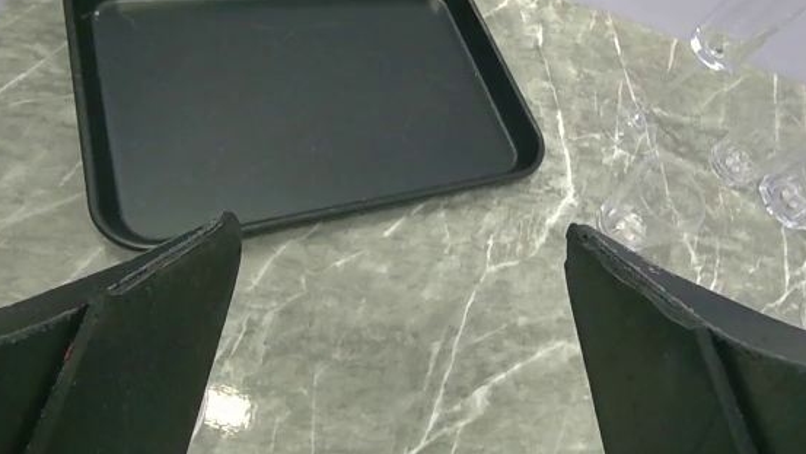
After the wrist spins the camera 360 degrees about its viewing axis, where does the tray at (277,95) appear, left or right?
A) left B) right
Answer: A
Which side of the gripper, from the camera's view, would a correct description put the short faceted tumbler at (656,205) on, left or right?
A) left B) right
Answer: B
